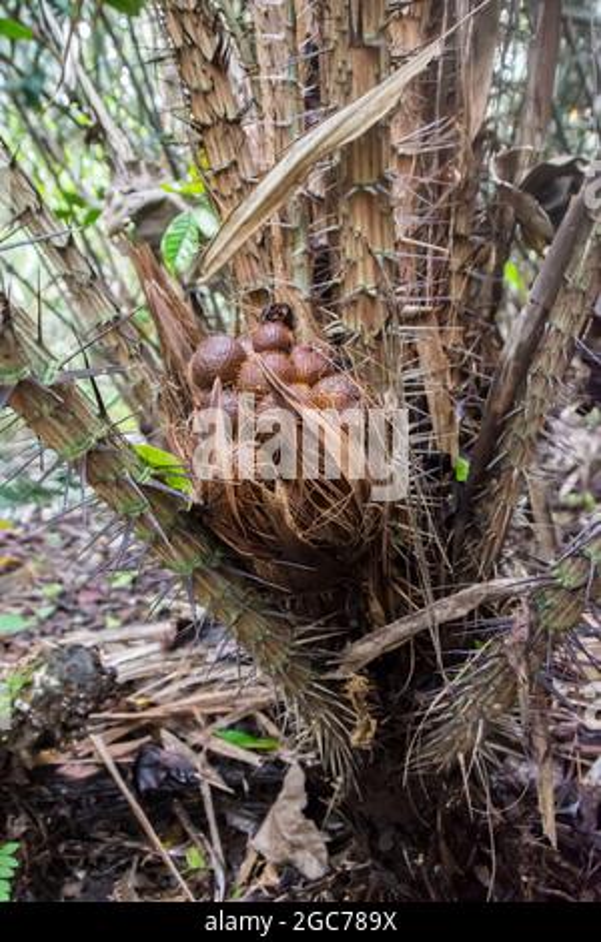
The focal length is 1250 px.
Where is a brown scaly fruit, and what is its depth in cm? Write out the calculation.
Pixel: (257, 373)
Edges: (237, 383), (289, 361)
Apparent size = √((289 − 237)² + (383 − 361)²) = 56 px
Actual size ≈ 5.0 cm
Depth = focal length × actual size / apparent size = 1250 × 5.0 / 56 = 111.6 cm
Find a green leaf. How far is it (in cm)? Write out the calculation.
Pixel: (181, 243)
Edges: (173, 273), (187, 213)
Apparent size = √((187 − 173)² + (273 − 213)²) = 62 px
Actual size ≈ 7.1 cm
Depth = focal length × actual size / apparent size = 1250 × 7.1 / 62 = 143.1 cm
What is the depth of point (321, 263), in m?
1.279
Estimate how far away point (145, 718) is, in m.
1.785
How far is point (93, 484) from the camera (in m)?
1.108
